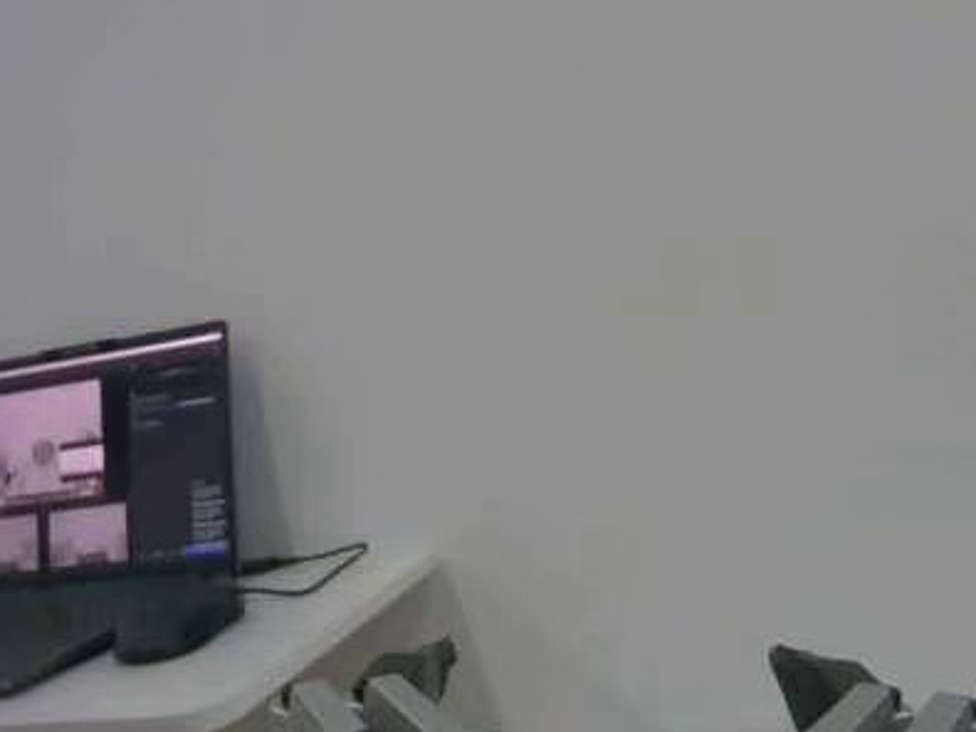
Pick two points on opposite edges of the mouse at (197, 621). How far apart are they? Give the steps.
Real size ≈ 9.6 cm
Edges: (114, 641), (244, 611)
Apparent size = √((244 − 114)² + (641 − 611)²) = 133 px
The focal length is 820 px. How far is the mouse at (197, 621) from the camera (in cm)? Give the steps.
Distance from the camera = focal length × real size / apparent size = 820 × 9.6 / 133 = 59.2 cm
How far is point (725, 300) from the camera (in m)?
0.721
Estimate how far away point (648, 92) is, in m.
0.717
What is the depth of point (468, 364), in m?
0.779
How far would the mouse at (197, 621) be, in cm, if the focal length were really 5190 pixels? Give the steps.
Distance from the camera = focal length × real size / apparent size = 5190 × 9.6 / 133 = 374.6 cm
